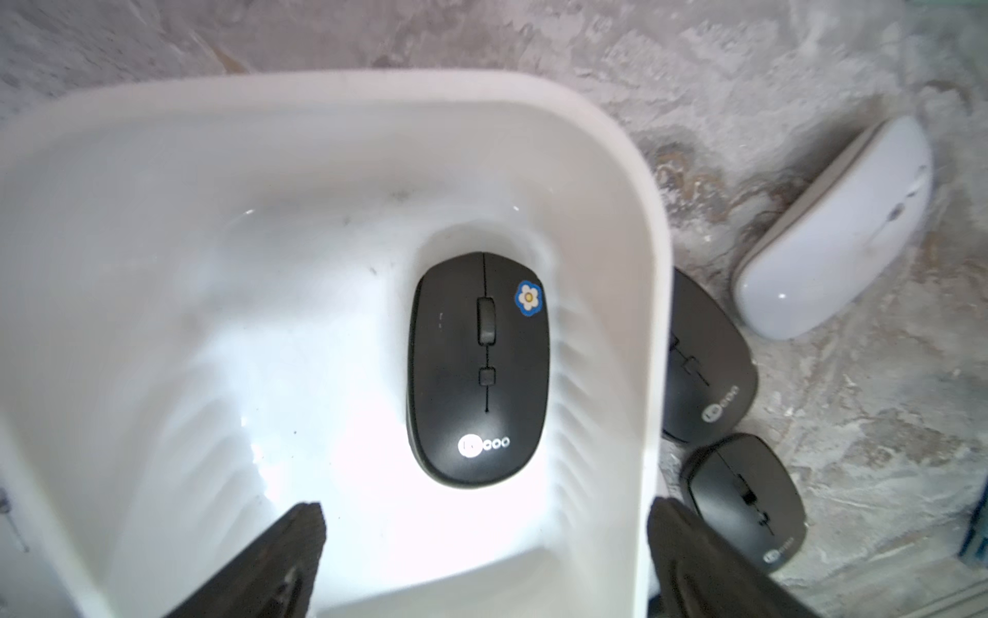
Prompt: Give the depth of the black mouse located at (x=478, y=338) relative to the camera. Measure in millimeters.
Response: I'd say 130 mm.

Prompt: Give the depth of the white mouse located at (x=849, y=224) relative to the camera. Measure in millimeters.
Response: I'd say 153 mm.

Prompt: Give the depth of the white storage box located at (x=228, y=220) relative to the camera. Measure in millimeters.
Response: I'd say 123 mm.

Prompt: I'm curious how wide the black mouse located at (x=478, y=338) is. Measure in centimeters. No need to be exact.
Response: Looks like 5 cm.

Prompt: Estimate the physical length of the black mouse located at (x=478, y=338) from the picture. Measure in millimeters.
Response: It comes to about 86 mm.

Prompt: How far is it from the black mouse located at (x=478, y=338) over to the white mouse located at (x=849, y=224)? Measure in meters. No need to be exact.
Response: ~0.17 m

